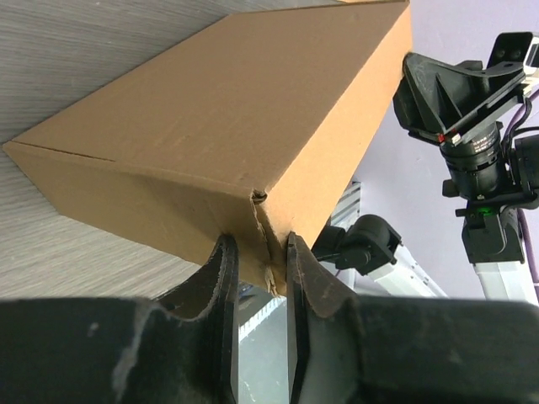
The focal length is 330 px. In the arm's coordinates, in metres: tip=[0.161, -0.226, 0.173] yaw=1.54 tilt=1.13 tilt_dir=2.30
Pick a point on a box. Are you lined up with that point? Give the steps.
Box: at (238, 134)
Going straight down, the gripper lands at: (71, 203)
Error right in the picture ≈ -0.005 m, after correcting for the viewing angle (in raw pixels, the point is right of the landing spot)
Error up in the picture ≈ 0.048 m
Picture right, in the arm's axes = (cos(yaw), sin(yaw)) = (cos(1.54), sin(1.54)) = (0.031, 1.000)
Picture up, in the arm's axes = (-sin(yaw), cos(yaw)) = (-1.000, 0.031)
Move = error right × picture right + error up × picture up = -0.005 × (0.031, 1.000) + 0.048 × (-1.000, 0.031) = (-0.048, -0.004) m
Target = tip + move = (0.161, -0.226) + (-0.048, -0.004) = (0.113, -0.230) m
Length of the move = √((-0.048)² + (-0.004)²) = 0.048 m
Lined up (within 0.02 m)? 0.048 ≥ 0.02, so no
